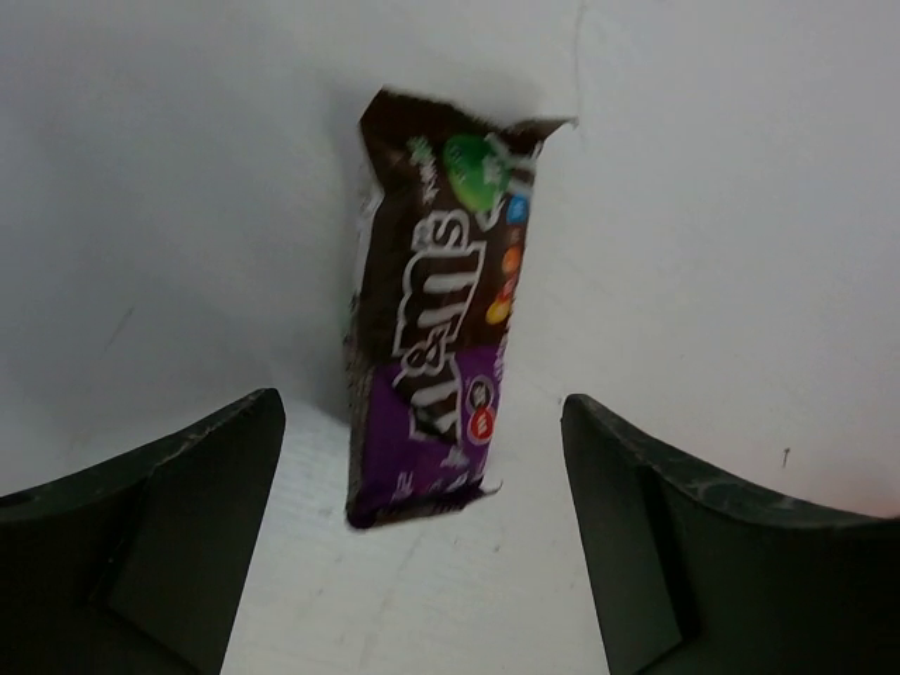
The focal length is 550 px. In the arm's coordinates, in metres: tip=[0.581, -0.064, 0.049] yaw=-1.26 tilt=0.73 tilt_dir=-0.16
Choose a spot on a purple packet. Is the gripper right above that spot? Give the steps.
Purple packet: pixel (447, 204)
Spot straight below the gripper: (415, 400)
Offset right in the image ≈ 0.007 m
Offset up in the image ≈ 0.052 m
Image right, in the arm's axes = (cos(yaw), sin(yaw)) = (cos(-1.26), sin(-1.26)) = (0.306, -0.952)
Image up, in the arm's axes = (-sin(yaw), cos(yaw)) = (0.952, 0.306)
Move = offset right × image right + offset up × image up = 0.007 × (0.306, -0.952) + 0.052 × (0.952, 0.306) = (0.052, 0.009) m
New position = tip + move = (0.581, -0.064) + (0.052, 0.009) = (0.633, -0.055) m
Length of the move = √(0.052² + 0.009²) = 0.053 m
Lined up (within 0.02 m)? 0.053 ≥ 0.02, so no
